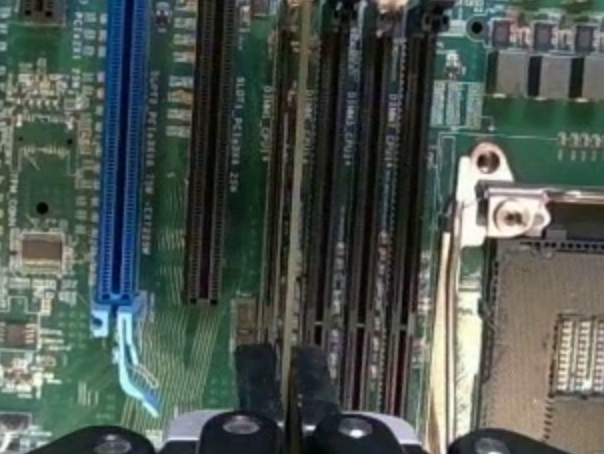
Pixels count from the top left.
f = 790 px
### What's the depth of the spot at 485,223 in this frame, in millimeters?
about 193 mm

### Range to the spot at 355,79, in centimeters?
about 18.7 cm

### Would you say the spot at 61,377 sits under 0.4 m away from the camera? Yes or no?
yes

